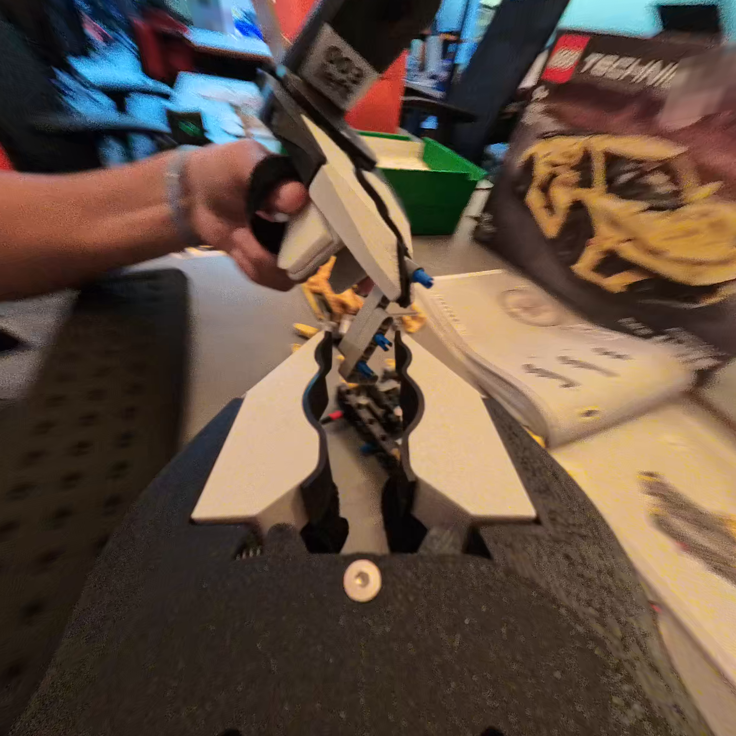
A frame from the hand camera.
The black mat @ (99, 378): less than 14cm from camera? True or false?
false
Can you see whether the open instruction booklet @ (538, 358) or the green bin @ (434, 191) is farther from the camera?
green bin
The spot at pixel (429, 123) is how far from the camera in cm? Digits only.
293.0
which of the spot at pixel (597, 367) and the beam @ (364, 330) does the camera see from farther away
spot at pixel (597, 367)
Give the depth of the spot at pixel (483, 239) relative to the camera. Answer in cm. Digits only.
53.6
What's the depth to the spot at pixel (182, 373) in cm? Digits only.
25.8
Along the viewing direction, how far away is the spot at pixel (169, 235) in cm? Digits only.
24.0
